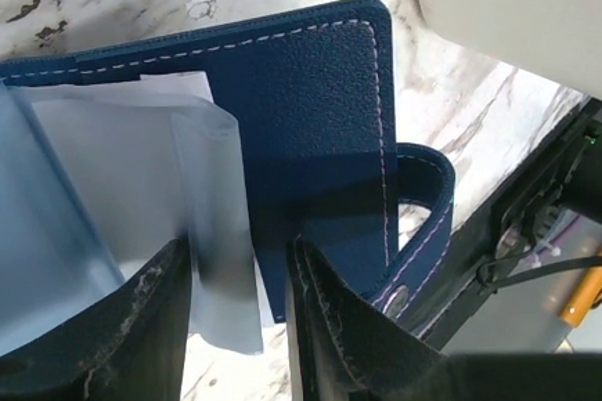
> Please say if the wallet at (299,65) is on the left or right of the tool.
right
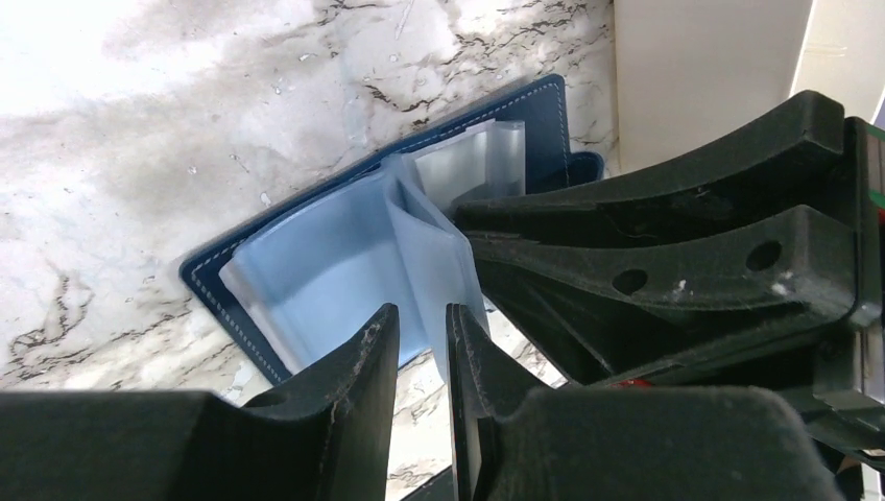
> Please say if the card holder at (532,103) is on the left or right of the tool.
right
